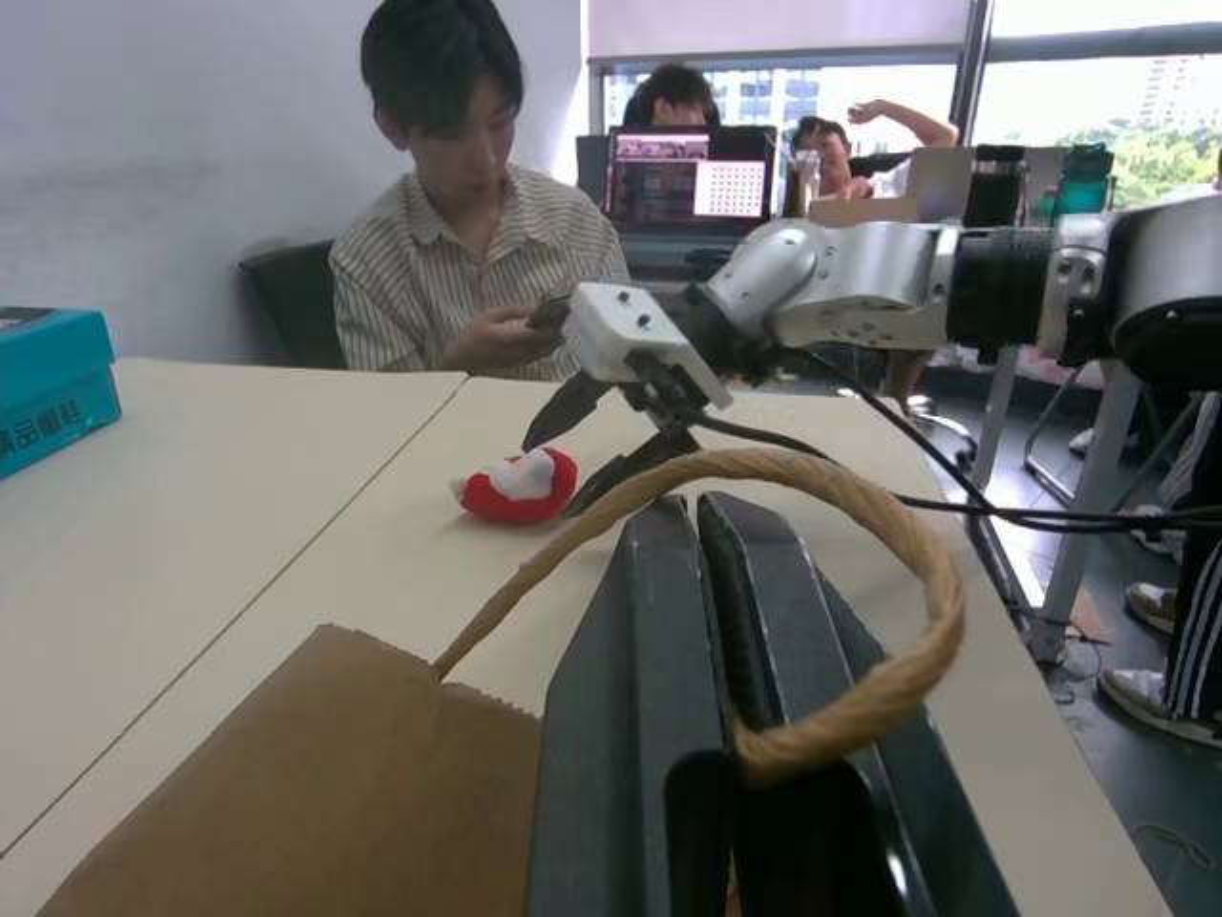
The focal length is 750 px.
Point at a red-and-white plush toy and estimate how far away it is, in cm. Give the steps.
Location: (527, 488)
Edge pixels: (466, 508), (577, 473)
Apparent size = sqrt((577 - 466)^2 + (508 - 473)^2) = 116 px
Real size: about 7.8 cm
Distance = focal length * real size / apparent size = 750 * 7.8 / 116 = 50.4 cm
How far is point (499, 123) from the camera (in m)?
0.893
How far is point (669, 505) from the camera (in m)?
0.095
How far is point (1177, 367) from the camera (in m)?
0.294
